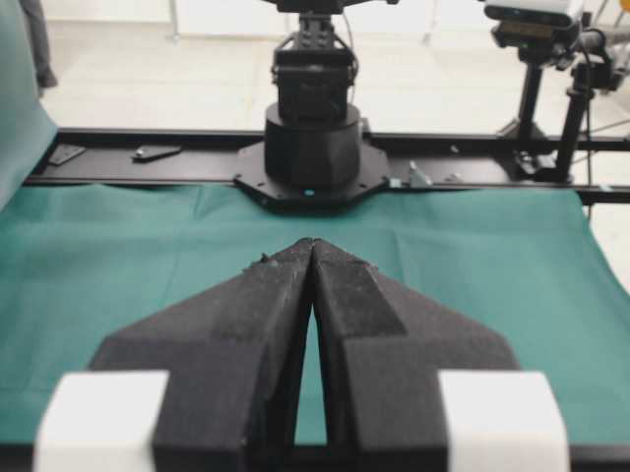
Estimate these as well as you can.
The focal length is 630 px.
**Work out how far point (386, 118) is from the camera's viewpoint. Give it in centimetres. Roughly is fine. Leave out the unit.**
271

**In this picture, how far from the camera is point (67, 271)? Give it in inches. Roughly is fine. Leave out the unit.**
21

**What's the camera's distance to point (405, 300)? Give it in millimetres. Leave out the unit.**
79

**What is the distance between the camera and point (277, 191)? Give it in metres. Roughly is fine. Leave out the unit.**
0.66

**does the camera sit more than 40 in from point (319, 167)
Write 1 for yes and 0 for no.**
0

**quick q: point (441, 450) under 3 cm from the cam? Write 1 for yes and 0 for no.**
0

